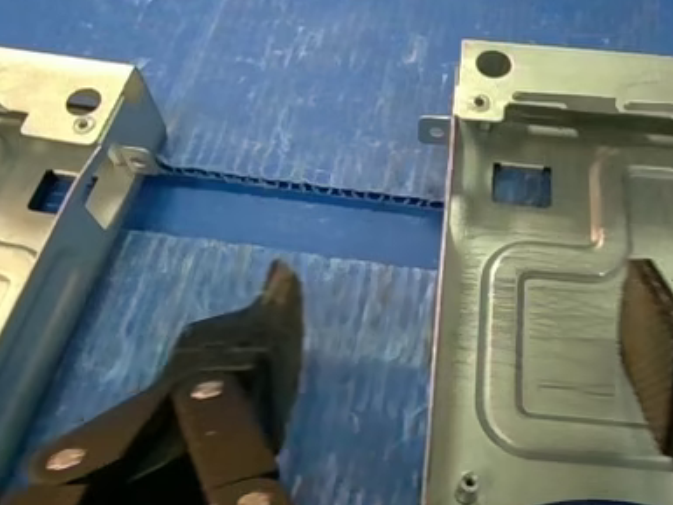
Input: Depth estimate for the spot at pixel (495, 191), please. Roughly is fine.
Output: 18 centimeters
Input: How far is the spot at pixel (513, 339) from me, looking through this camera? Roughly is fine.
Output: 16 centimeters
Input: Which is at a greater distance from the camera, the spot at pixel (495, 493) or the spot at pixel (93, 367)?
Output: the spot at pixel (93, 367)
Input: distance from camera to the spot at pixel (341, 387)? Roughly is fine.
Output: 16 centimeters
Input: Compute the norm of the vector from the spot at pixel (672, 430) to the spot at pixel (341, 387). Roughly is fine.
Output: 7 centimeters
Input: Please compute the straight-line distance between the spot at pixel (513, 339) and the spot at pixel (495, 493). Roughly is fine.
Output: 3 centimeters
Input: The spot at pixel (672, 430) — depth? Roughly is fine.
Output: 12 centimeters
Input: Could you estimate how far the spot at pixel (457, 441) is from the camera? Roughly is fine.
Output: 15 centimeters
